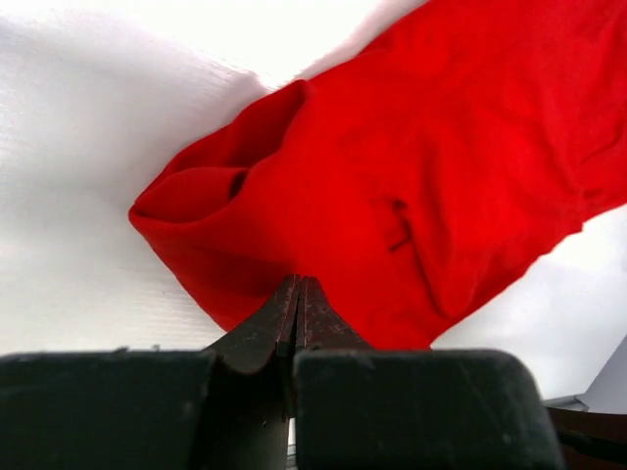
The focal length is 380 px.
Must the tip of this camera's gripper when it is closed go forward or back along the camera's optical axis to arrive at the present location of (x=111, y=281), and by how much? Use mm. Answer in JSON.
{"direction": "forward", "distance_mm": 21}

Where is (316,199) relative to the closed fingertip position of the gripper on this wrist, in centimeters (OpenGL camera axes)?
(0.6, 3.4, -1.7)

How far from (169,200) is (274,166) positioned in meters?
0.040

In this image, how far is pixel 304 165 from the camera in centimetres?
15.4

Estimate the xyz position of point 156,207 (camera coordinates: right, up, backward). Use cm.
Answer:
(-5.9, 1.2, -14.2)

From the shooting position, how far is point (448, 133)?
21.1cm

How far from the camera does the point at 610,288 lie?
0.499m

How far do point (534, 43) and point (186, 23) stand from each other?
0.599 ft

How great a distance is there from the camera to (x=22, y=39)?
12.2cm

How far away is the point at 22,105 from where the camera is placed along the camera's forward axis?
0.424 ft

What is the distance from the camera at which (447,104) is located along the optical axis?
20.2 centimetres

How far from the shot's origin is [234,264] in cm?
14.5

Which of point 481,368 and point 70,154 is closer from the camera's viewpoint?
point 481,368

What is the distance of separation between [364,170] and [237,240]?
0.284ft

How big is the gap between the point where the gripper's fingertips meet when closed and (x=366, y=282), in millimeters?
84

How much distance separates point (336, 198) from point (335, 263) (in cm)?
3.4

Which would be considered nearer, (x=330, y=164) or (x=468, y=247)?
(x=330, y=164)

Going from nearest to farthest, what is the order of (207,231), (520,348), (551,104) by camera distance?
1. (207,231)
2. (551,104)
3. (520,348)

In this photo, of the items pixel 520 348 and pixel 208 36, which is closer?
pixel 208 36

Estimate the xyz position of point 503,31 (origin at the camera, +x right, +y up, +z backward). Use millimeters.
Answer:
(95, 106, -192)

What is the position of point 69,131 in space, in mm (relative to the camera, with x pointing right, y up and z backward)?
(-90, 40, -139)

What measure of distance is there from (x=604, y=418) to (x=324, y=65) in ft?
0.783

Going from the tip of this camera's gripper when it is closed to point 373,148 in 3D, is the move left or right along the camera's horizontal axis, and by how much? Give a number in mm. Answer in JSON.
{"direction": "right", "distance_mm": 35}

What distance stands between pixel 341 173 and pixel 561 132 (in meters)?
0.180

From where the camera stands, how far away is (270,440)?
6.7 cm

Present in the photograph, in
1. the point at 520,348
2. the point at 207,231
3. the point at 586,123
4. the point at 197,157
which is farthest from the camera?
the point at 520,348

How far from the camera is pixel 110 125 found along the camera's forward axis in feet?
0.473
